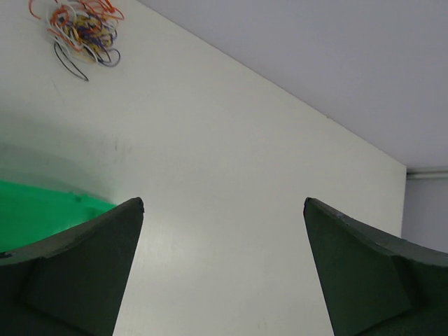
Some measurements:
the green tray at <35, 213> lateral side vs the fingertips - left
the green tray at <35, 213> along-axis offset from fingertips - 90 mm
